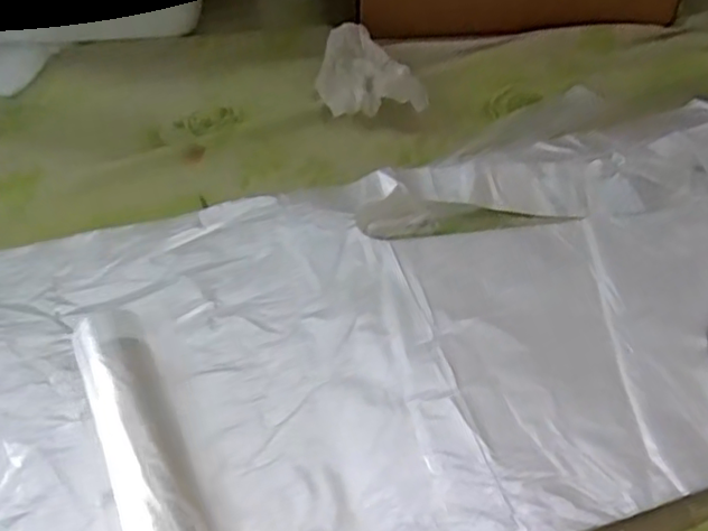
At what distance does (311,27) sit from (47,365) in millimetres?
470

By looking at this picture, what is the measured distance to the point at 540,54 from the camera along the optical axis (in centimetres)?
73.3

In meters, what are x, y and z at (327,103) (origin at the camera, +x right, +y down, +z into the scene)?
(-0.024, -0.146, 0.625)

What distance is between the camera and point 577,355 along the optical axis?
1.450 ft

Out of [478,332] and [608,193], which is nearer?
[478,332]

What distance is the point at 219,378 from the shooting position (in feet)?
1.375

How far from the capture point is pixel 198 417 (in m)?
0.399

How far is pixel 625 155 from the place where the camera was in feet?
1.920

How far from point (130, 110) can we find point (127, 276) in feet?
0.740

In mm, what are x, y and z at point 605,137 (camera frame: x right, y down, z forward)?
(222, -113, 610)

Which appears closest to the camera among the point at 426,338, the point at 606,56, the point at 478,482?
the point at 478,482

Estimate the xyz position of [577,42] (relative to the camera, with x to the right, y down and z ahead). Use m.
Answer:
(0.242, -0.242, 0.748)

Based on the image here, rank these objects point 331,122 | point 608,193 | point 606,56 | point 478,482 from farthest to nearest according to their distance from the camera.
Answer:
point 606,56 > point 331,122 > point 608,193 > point 478,482

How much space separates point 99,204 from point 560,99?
435 millimetres

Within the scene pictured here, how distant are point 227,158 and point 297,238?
0.131 m

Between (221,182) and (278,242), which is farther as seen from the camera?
(221,182)

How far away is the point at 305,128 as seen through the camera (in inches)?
24.24

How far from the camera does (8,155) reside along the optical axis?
1.890 ft

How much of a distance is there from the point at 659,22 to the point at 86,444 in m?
0.711

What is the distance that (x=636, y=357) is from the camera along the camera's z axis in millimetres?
442

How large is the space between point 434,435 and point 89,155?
382mm

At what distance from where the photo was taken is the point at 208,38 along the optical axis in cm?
71.9

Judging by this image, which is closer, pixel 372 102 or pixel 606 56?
pixel 372 102
